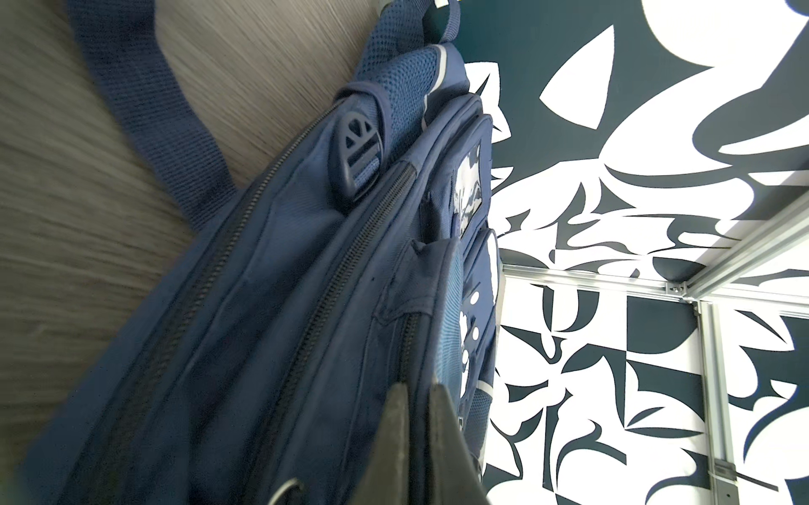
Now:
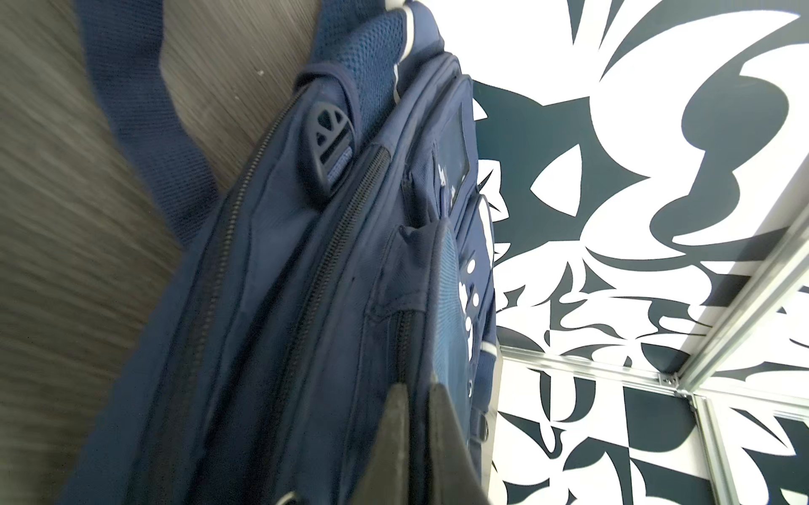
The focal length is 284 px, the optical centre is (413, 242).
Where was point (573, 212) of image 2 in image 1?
[593, 125]
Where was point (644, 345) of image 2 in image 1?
[656, 258]
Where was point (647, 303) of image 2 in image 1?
[669, 220]
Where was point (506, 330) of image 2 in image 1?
[509, 251]
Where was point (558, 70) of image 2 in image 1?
out of view
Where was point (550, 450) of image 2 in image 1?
[550, 356]
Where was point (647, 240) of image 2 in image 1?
[685, 153]
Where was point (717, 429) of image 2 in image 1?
[717, 330]
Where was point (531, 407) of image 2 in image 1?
[532, 320]
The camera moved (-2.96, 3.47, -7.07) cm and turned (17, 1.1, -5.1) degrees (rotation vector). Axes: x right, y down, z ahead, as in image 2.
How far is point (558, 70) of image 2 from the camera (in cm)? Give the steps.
Same point in image 1: out of view, so can't triangulate
Depth by eye ~ 30.3 cm
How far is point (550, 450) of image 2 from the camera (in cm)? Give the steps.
Same point in image 1: (550, 356)
Lens distortion: small, but non-square pixels can throw off triangulation
Depth by eye ~ 70.9 cm
